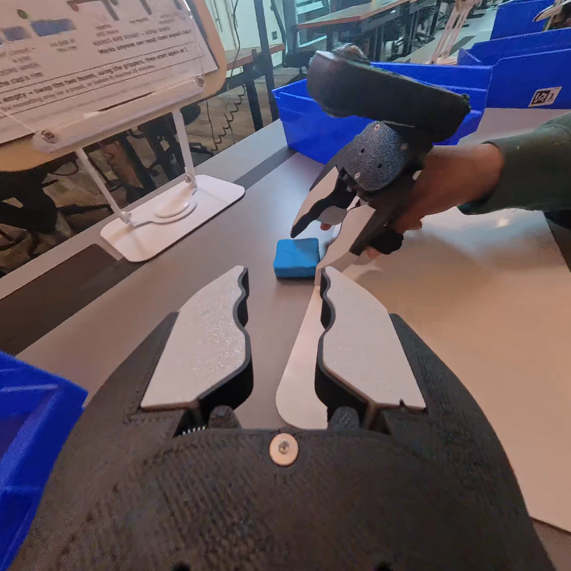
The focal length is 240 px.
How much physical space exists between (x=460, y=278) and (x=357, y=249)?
0.12 m

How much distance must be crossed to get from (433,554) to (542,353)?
0.23 metres

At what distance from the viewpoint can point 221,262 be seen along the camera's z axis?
319 millimetres

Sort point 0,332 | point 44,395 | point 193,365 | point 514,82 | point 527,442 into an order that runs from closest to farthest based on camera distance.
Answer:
point 193,365
point 527,442
point 44,395
point 0,332
point 514,82

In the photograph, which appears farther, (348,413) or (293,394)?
(293,394)

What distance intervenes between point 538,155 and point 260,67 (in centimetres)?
215.6

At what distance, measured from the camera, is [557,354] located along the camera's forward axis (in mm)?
184

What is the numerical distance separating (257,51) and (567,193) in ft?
7.46

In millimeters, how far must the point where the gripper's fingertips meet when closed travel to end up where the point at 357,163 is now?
143

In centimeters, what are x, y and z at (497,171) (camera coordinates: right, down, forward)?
(18.6, -10.0, 21.0)

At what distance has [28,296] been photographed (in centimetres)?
33.6

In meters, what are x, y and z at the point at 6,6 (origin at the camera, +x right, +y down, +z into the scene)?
(-0.248, -0.249, 0.213)

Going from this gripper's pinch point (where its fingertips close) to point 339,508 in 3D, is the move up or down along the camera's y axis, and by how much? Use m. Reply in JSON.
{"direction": "down", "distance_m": 0.048}

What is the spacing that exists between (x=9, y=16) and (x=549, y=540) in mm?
550

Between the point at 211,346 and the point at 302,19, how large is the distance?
6.86 metres

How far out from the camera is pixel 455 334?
206mm

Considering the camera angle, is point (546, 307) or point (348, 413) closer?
point (348, 413)

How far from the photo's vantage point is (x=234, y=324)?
0.09 meters

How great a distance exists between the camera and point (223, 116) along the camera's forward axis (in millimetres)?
3488

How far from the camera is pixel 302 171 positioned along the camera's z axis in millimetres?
447

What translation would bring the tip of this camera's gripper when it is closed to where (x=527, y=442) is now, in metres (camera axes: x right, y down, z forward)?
(0.156, 0.110, 0.010)

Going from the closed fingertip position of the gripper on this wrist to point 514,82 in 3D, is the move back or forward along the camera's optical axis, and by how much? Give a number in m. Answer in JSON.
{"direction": "forward", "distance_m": 0.338}

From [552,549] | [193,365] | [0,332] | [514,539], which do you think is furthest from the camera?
[0,332]

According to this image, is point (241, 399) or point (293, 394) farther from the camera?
point (293, 394)

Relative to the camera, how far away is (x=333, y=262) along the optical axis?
0.23 metres

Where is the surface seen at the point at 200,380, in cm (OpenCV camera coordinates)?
(-2.4, 2.7, 6.8)

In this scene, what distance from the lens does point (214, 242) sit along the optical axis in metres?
0.35
